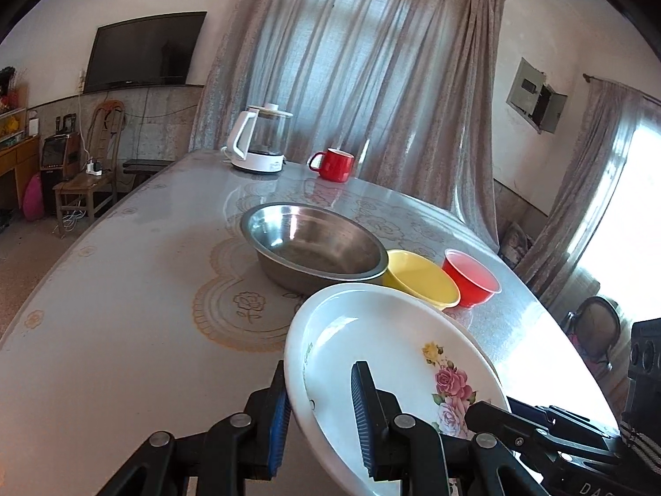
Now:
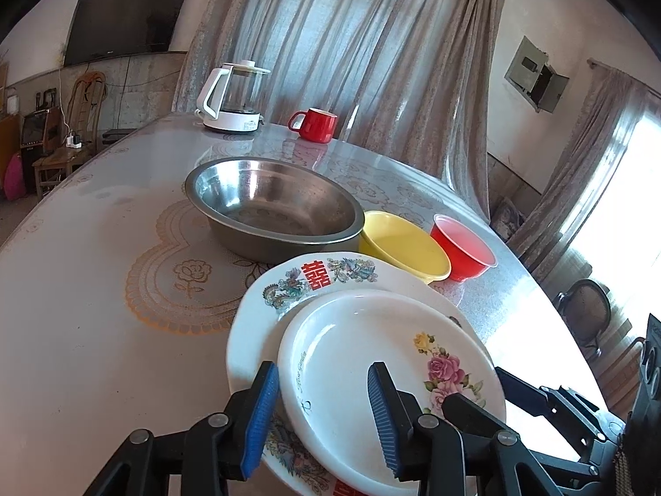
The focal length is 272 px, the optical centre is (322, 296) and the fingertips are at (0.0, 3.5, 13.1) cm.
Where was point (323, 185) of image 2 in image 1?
[352, 229]
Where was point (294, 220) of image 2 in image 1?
[326, 258]
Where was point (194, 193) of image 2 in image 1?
[248, 233]
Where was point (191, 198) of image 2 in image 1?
[245, 238]
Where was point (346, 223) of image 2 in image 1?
[373, 263]
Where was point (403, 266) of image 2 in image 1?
[420, 296]
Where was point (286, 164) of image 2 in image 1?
[321, 210]
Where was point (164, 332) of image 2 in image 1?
[233, 350]
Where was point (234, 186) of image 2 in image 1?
[278, 228]
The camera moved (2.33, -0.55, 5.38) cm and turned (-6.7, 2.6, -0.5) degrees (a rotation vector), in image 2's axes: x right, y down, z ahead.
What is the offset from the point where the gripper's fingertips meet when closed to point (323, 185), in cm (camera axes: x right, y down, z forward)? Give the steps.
Match in image 1: (352, 229)
Lens distortion: small
With the camera's turn undone = (352, 229) rotated by (6.7, -2.6, 0.5) degrees = (341, 195)
Shift in x = 341 - 323 = 18 px
Pixels from centre = 341 - 322 = 19 px
Depth = (focal length × move right - pixels from centre × move ahead) / shift = (272 × 2.33 - 19 × 5.38) / 18 = (633.76 - 102.22) / 18 = 531.54 / 18 = 29.5 cm
Right of the camera ≈ 0.1 cm
Down from the camera ≈ -12.8 cm
Offset = (right, down, depth) - fingertips = (0.1, -12.8, 29.5) - (0.0, 3.5, 13.1) = (0.1, -16.3, 16.4) cm
Would the fingertips close on that exact spot? no
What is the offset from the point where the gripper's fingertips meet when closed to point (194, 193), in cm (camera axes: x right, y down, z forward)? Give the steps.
Match in image 1: (248, 233)
Lens distortion: too large to triangulate
Depth by eye ≈ 19.5 cm
Right of the camera ≈ -10.6 cm
Down from the camera ≈ -8.5 cm
Offset = (right, down, depth) - fingertips = (-10.6, -8.5, 19.5) - (0.0, 3.5, 13.1) = (-10.6, -12.0, 6.4) cm
Would the fingertips close on that exact spot? no
